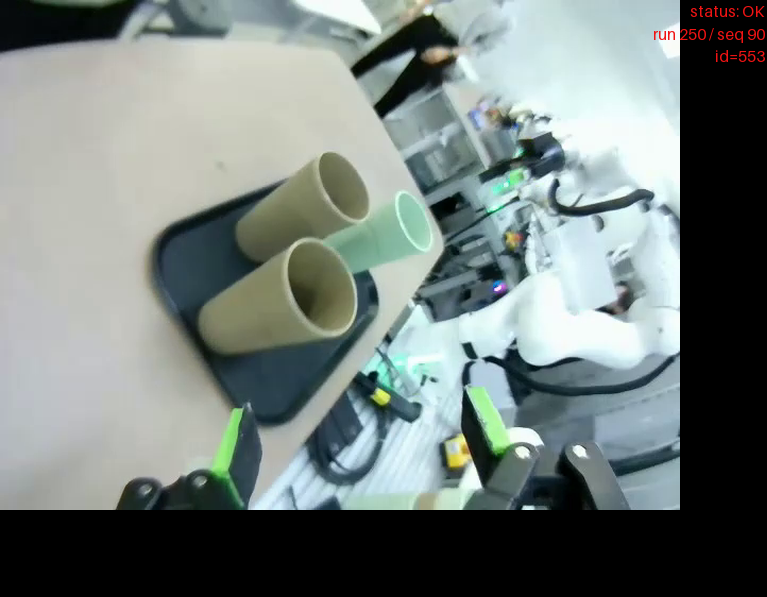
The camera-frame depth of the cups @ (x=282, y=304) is 29.3 cm.
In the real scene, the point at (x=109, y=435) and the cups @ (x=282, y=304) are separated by 20.4 cm, point to point.
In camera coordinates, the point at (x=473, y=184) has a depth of 209.4 cm.
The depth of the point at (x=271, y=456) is 40.1 cm.
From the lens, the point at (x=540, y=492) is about 7.6 cm away.
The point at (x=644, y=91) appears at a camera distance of 300.0 cm.
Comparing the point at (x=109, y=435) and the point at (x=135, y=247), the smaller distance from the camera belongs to the point at (x=109, y=435).
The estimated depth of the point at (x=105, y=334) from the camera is 31.3 cm.
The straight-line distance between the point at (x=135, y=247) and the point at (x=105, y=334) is 9.9 cm.
